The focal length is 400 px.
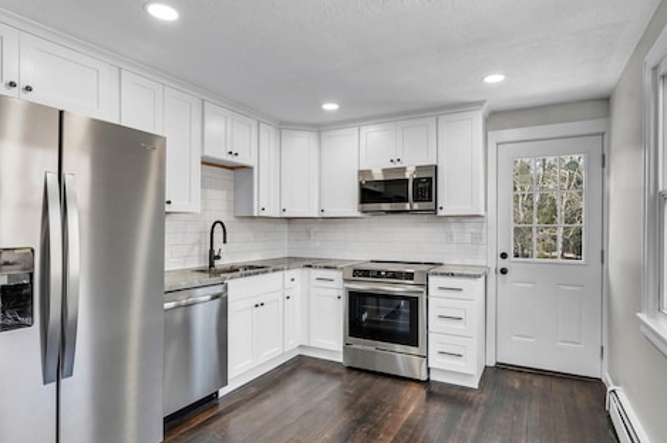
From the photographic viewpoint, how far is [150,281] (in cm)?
220

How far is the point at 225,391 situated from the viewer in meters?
3.07

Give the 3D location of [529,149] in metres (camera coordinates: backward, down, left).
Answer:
(-3.56, -0.64, -1.77)

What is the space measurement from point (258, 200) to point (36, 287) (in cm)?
229

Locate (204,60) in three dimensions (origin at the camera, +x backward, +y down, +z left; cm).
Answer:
(-265, -105, 84)

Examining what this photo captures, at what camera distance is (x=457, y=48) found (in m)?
2.42

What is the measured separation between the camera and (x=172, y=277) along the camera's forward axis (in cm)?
289

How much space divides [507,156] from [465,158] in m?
0.45

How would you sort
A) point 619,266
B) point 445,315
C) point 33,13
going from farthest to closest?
1. point 445,315
2. point 619,266
3. point 33,13

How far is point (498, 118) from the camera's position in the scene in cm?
368

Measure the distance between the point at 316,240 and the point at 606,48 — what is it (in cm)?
312

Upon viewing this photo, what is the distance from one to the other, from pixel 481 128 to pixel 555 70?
0.82 m

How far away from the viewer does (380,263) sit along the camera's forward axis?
4.01m

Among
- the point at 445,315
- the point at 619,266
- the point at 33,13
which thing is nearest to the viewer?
the point at 33,13

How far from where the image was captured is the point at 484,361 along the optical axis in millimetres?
3574

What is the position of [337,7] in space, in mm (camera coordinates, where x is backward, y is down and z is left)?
(-1990, -1052, -24)

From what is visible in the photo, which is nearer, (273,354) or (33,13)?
(33,13)

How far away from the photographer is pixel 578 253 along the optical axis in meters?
3.36

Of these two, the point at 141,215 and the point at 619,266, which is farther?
the point at 619,266

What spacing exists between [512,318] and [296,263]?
82.9 inches

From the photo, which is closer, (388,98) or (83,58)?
(83,58)

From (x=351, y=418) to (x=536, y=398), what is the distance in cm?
143

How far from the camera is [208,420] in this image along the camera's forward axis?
2667 millimetres
